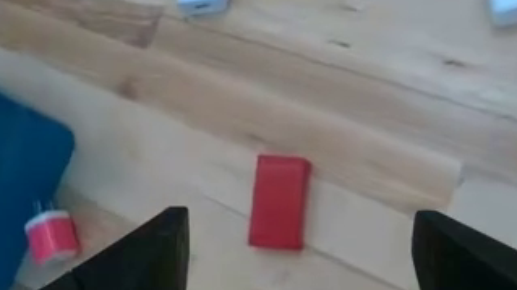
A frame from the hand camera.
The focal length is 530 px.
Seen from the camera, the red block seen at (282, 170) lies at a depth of 36 centimetres.
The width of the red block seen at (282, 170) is 4 centimetres.
